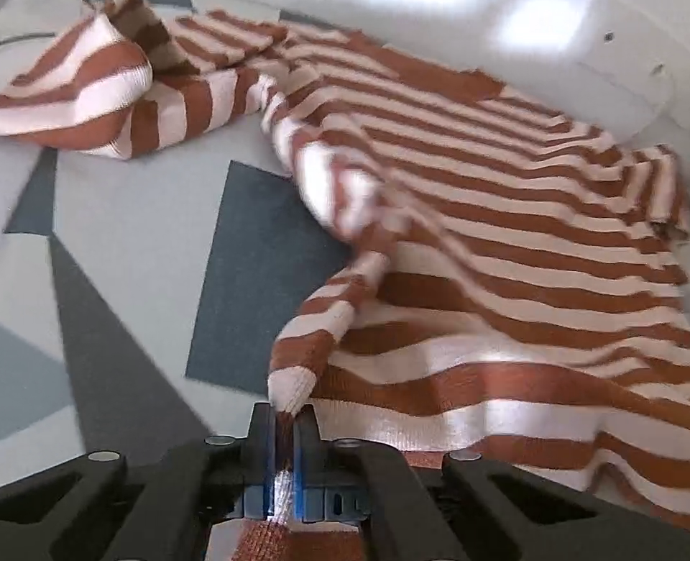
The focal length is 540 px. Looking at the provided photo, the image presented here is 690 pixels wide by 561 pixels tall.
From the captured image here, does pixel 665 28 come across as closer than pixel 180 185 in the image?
No

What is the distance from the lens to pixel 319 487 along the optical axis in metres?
0.097

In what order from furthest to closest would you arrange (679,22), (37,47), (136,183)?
(679,22) → (37,47) → (136,183)

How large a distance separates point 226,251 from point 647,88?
54.5cm

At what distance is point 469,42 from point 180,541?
55.2cm

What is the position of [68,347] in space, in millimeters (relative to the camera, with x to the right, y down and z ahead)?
(-111, 27, 194)

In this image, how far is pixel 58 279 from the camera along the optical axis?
21.2 centimetres

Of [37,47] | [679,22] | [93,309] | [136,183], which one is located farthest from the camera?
[679,22]

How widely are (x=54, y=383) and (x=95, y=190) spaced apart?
0.113 m

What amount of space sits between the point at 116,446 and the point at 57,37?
32.8 cm

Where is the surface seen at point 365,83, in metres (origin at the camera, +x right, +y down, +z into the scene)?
(0.019, -0.156, 0.404)

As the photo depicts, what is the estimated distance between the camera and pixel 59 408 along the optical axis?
0.177 m

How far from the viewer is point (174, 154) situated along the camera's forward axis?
0.288 m

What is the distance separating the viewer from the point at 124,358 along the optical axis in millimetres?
201

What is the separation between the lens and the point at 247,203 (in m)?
0.283

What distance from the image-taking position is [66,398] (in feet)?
0.591

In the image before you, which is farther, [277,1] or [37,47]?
[277,1]

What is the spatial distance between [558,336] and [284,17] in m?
0.379

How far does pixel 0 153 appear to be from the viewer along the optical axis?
0.811ft

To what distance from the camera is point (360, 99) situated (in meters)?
0.385

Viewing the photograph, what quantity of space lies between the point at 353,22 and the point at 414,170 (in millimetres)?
244

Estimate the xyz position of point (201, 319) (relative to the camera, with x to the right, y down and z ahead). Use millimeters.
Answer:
(-62, 17, 226)

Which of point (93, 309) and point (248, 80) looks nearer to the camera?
point (93, 309)
